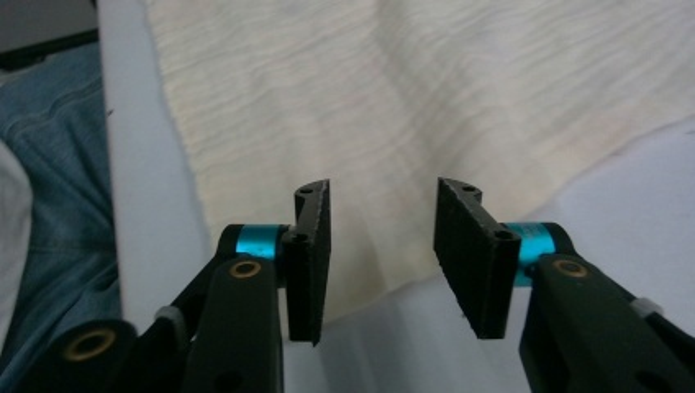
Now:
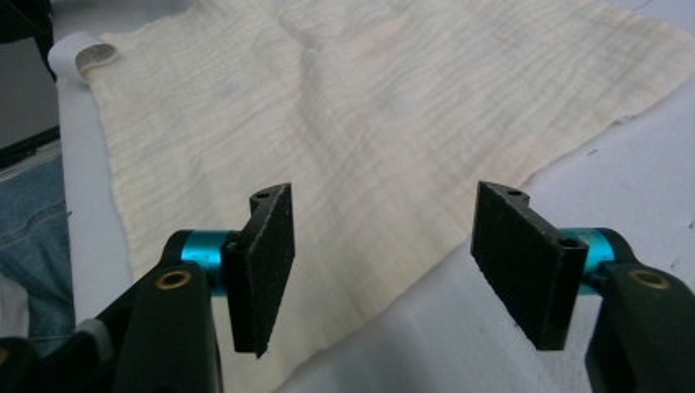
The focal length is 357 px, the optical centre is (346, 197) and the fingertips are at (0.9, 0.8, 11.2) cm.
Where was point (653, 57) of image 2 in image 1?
out of view
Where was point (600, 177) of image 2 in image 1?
out of view
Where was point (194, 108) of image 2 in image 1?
[255, 20]
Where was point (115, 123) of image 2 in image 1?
[165, 23]
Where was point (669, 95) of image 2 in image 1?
out of view
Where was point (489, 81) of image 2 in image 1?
[588, 36]
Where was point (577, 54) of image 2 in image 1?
[691, 21]
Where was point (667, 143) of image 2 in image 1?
out of view
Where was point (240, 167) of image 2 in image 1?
[310, 89]
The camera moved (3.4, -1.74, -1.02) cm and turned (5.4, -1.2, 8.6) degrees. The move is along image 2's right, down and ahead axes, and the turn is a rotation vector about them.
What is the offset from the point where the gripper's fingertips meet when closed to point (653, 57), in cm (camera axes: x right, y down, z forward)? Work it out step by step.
Match in image 1: out of view, so can't triangulate
Depth by eye ≈ 17.6 cm
Right of the camera ≈ 15.3 cm
Down from the camera ≈ -7.0 cm
Offset = (right, down, depth) - fingertips = (15.3, -7.0, 17.6) - (0.9, 0.8, 11.2) = (14.4, -7.8, 6.4) cm
Between the fingers? no
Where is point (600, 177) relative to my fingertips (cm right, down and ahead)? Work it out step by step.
Match in image 1: out of view, so can't triangulate
Depth by eye ≈ 14.5 cm
Right of the camera ≈ 10.5 cm
Down from the camera ≈ -0.8 cm
Offset = (right, down, depth) - fingertips = (10.5, -0.8, 14.5) - (0.9, 0.8, 11.2) = (9.6, -1.6, 3.3) cm
Between the fingers? no
